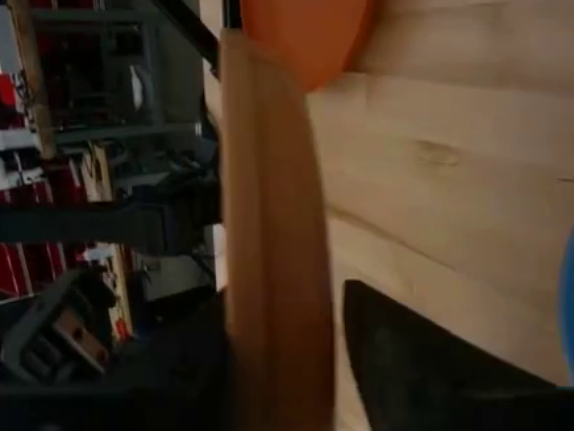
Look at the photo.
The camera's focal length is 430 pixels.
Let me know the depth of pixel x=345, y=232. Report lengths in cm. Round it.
Pixel x=345, y=232 lies at roughly 44 centimeters from the camera.

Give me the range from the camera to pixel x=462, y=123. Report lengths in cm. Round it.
Seen from the camera, pixel x=462, y=123 lies at a depth of 30 centimeters.

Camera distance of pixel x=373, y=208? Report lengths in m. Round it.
The distance between the lens and pixel x=373, y=208 is 0.40 meters.

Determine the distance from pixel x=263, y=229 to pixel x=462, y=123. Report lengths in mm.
A string stretched from pixel x=263, y=229 to pixel x=462, y=123 would measure 259 millimeters.

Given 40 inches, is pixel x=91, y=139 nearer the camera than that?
Nope.

